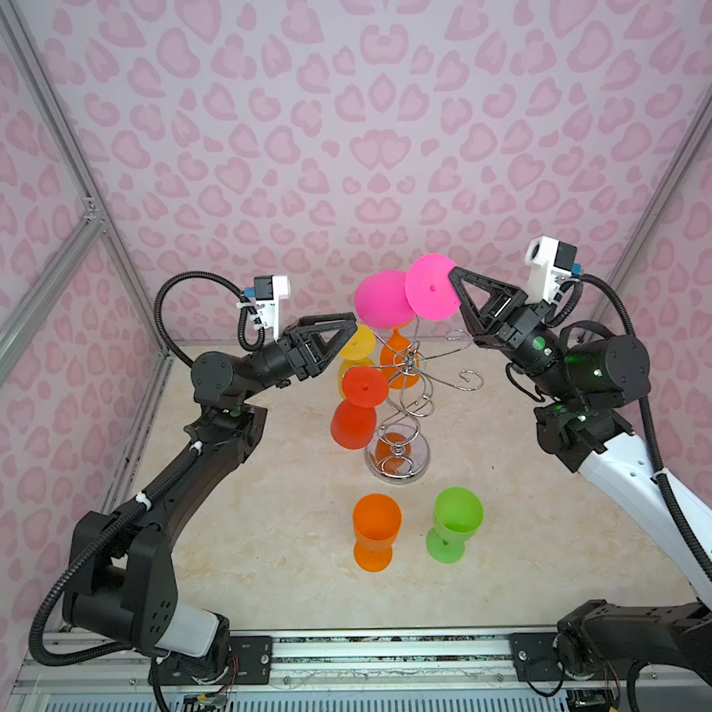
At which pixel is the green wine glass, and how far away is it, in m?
(458, 513), 0.798 m
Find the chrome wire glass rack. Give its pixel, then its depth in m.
(399, 454), 0.986 m
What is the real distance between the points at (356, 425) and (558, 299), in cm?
41.1
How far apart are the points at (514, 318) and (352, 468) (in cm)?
57.3
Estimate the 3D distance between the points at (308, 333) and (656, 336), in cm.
85.4
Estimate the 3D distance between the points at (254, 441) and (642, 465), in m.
0.474
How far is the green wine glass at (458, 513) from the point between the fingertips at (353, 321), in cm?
41.3
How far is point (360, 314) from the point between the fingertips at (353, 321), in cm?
3.6
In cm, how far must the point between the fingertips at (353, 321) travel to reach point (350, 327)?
3.8
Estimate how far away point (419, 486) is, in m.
0.958
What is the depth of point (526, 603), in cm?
81.0
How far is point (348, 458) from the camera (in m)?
0.998
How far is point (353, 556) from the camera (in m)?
0.859
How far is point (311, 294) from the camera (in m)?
1.149
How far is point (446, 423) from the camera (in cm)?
106.0
